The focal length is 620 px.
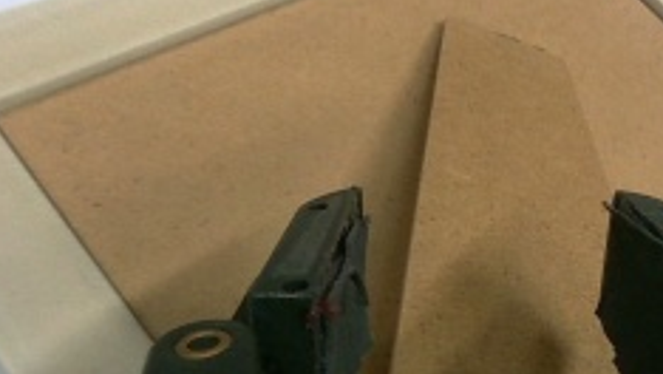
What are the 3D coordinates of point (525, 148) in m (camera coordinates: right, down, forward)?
(0.050, -0.010, 0.153)

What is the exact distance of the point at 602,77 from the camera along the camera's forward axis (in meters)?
0.19

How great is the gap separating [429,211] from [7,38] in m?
0.11

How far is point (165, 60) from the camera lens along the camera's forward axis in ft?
0.55

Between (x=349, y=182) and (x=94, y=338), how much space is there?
0.224 feet

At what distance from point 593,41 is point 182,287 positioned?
154mm

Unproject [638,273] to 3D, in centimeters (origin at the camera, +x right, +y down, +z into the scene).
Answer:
(4.5, 1.3, 8.4)

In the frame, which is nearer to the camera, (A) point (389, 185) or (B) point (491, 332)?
(B) point (491, 332)

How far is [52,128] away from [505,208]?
105 millimetres

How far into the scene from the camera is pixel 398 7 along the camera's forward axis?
194mm

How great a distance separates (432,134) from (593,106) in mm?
71

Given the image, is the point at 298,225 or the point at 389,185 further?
the point at 389,185

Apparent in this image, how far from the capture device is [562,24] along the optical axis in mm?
203

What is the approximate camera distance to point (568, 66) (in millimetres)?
187

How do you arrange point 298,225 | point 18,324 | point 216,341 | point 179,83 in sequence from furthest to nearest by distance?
point 179,83, point 18,324, point 298,225, point 216,341

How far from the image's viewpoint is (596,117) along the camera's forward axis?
0.18 m

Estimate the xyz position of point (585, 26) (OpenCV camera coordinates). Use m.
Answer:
(0.088, -0.056, 0.204)

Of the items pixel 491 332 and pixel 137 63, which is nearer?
pixel 491 332

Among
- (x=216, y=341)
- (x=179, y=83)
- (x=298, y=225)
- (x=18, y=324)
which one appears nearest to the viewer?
(x=216, y=341)

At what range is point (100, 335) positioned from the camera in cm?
12.7

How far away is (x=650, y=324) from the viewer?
7.9 cm

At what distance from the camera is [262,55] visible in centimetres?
17.5
